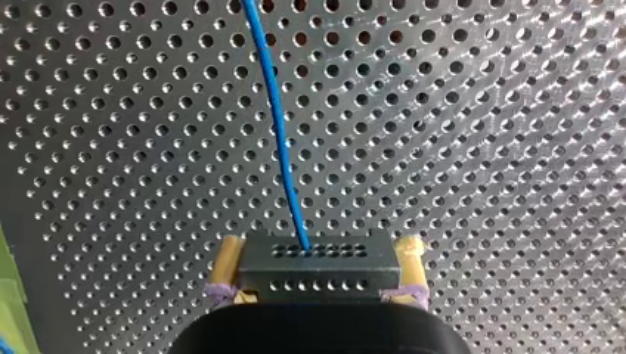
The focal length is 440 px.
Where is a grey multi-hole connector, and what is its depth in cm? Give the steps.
Pixel: (349, 267)
Endpoints: (239, 267), (397, 265)
Span in the image = √((397 − 239)² + (267 − 265)²) = 158 px
True span ≈ 4.1 cm
Depth = focal length × true span ÷ span in the image = 440 × 4.1 ÷ 158 = 11.4 cm
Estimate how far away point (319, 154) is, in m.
0.320
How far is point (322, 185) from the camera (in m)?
0.333
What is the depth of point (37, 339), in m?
0.415
